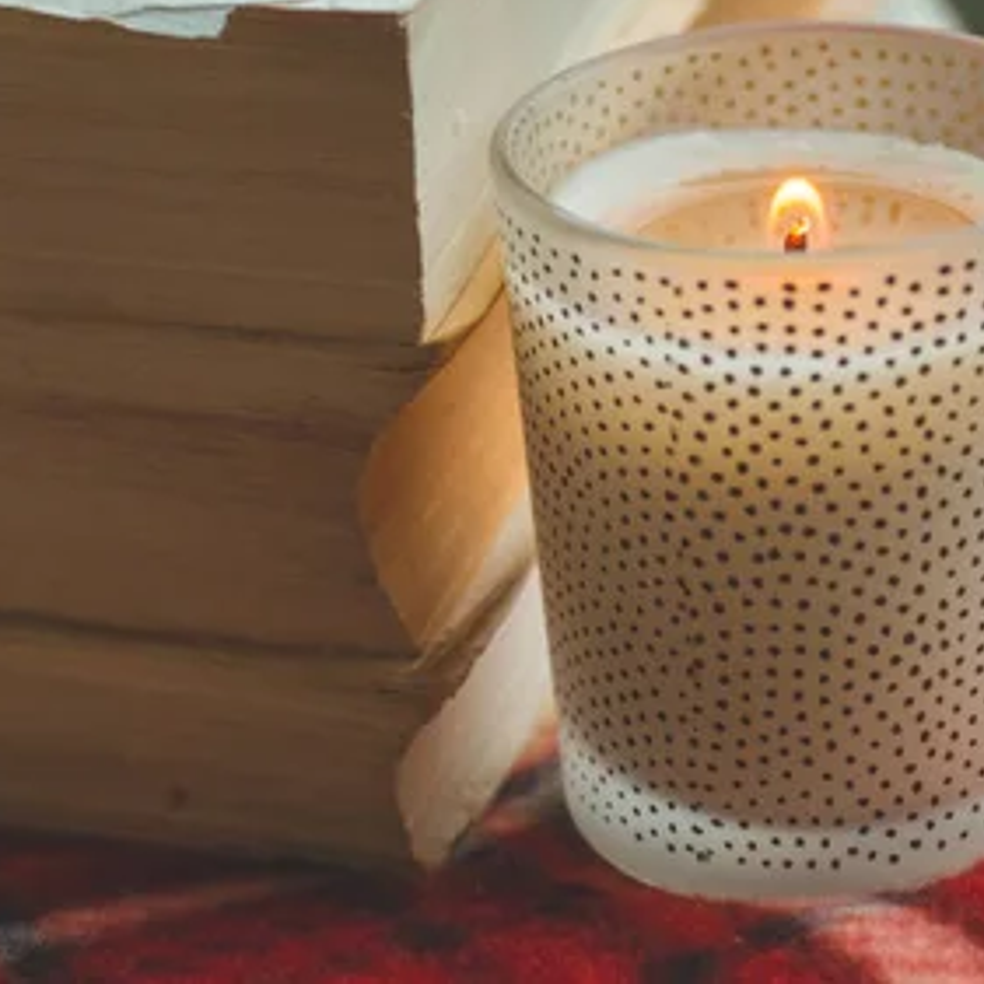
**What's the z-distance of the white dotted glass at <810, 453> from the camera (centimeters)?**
45.9

